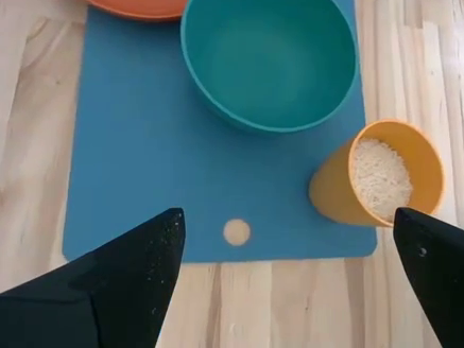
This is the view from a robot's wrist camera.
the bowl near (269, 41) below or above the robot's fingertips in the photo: Above.
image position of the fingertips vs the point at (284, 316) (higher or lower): Higher.
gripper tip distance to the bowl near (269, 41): 10 inches.
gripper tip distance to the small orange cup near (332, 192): 6 inches.
